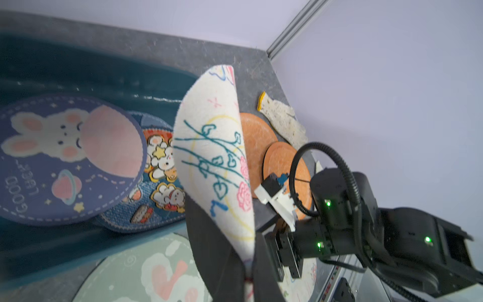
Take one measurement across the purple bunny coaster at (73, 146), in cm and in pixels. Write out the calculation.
Real size ≈ 17.5 cm
Edges: (73, 94), (73, 223)
Apparent size = 223 − 94 = 129 px
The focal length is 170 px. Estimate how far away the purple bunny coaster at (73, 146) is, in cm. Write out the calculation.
Depth = focal length × real size / apparent size = 170 × 17.5 / 129 = 23.1 cm
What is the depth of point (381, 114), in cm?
50.0
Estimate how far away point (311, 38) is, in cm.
56.7
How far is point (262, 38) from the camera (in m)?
0.589
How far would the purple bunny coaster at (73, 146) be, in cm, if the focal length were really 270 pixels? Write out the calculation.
Depth = focal length × real size / apparent size = 270 × 17.5 / 129 = 36.6 cm
